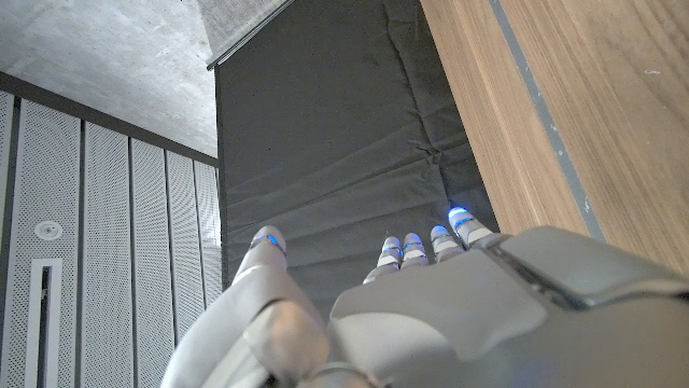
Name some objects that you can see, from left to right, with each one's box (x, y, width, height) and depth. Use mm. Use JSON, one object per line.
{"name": "black fabric curtain", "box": [215, 0, 282, 320], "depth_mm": 745}
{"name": "wooden panel", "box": [422, 0, 165, 234], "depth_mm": 312}

